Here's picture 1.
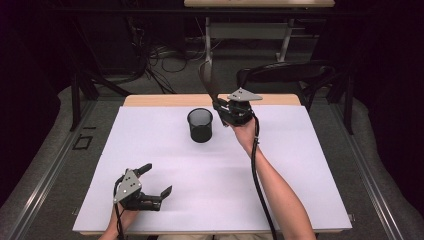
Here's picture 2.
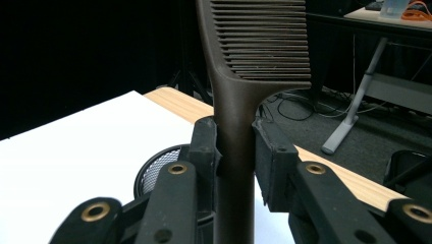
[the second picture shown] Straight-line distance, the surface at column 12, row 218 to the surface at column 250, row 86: 13.2 in.
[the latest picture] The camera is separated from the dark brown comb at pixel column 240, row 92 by 3.9 in.
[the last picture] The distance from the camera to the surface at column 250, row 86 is 3.9 in.
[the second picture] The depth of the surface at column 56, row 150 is 14.3 in.
